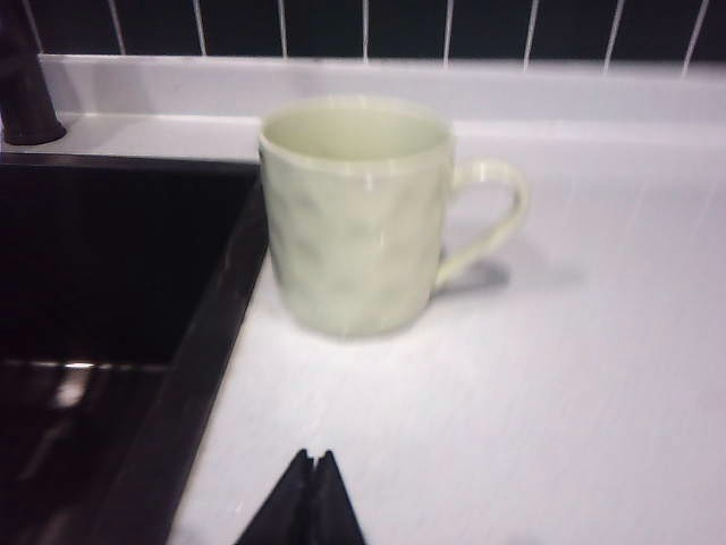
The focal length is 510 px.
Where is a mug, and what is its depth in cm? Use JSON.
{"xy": [354, 216], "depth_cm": 21.3}
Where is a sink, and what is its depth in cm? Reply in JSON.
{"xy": [102, 260], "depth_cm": 44.5}
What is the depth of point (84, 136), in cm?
47.1
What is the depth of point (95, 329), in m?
0.482
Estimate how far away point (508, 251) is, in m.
0.331
